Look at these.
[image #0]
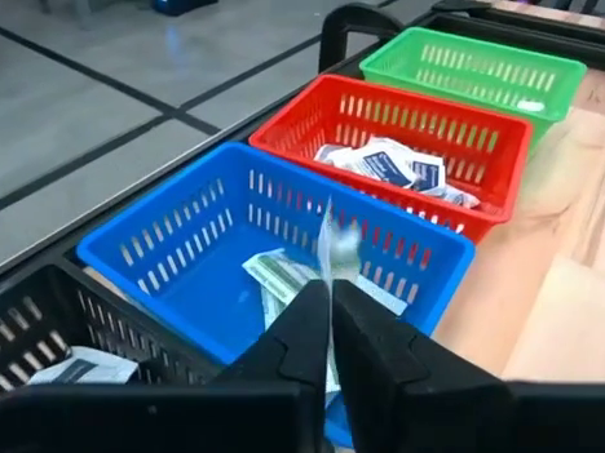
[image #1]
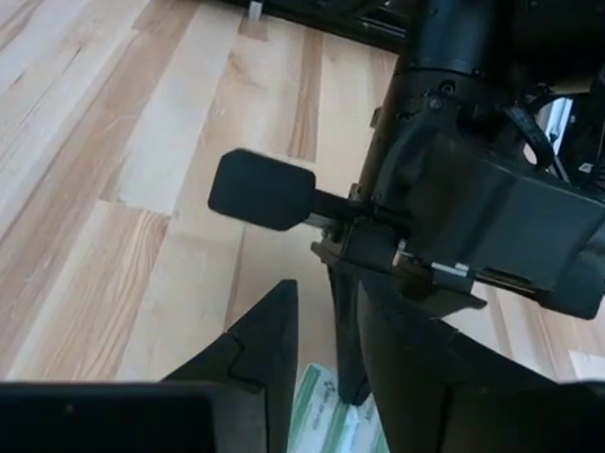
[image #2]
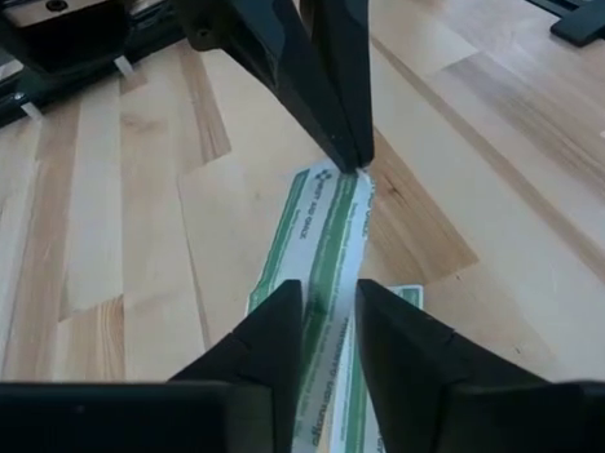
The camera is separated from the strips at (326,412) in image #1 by 206 mm.
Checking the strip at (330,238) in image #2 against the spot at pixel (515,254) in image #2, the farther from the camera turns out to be the spot at pixel (515,254) in image #2.
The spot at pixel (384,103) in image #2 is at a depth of 275 mm.
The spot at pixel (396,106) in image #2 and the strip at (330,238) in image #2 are 178 mm apart.
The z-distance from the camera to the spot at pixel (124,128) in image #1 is 288 mm.
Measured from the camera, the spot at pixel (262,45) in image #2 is 120 mm away.
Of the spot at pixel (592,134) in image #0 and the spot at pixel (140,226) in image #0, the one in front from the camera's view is the spot at pixel (140,226) in image #0.
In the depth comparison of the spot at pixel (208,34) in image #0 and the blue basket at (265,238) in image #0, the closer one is the blue basket at (265,238) in image #0.
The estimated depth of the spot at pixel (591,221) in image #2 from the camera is 185 mm.
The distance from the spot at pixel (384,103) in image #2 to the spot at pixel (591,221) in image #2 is 141 mm.
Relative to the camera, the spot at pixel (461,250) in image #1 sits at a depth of 148 mm.
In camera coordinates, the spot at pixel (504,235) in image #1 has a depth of 141 mm.
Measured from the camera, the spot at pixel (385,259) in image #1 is 181 mm away.
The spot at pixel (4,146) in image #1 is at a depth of 250 mm.
